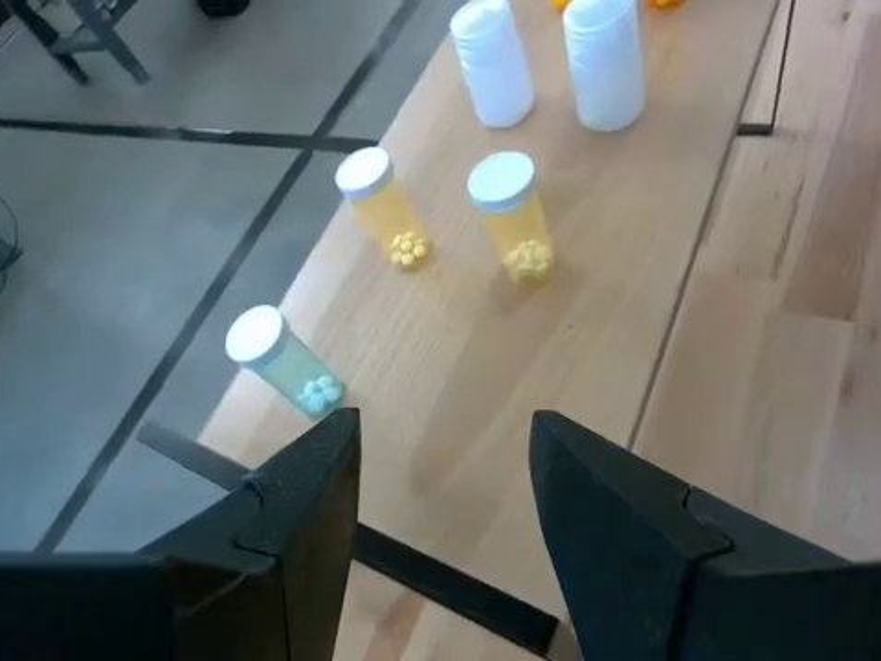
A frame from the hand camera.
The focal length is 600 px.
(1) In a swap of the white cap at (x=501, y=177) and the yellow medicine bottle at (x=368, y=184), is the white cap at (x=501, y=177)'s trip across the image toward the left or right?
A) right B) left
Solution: B
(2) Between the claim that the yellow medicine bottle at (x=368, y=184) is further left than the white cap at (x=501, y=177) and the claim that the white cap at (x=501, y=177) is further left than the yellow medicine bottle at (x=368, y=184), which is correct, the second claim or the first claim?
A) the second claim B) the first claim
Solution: B
